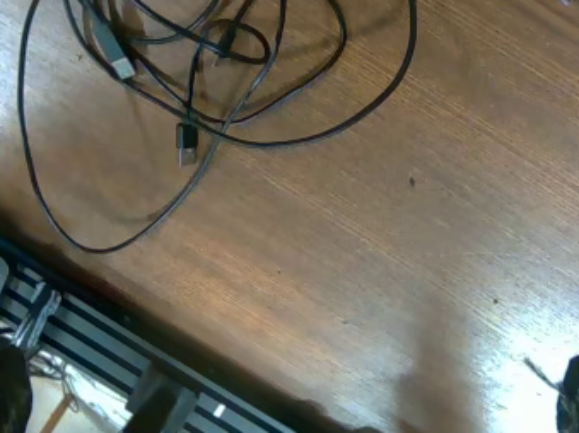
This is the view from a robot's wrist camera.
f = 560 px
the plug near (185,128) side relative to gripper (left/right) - Left
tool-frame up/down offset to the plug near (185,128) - Down 56 millimeters
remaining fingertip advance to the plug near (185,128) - 282 millimeters
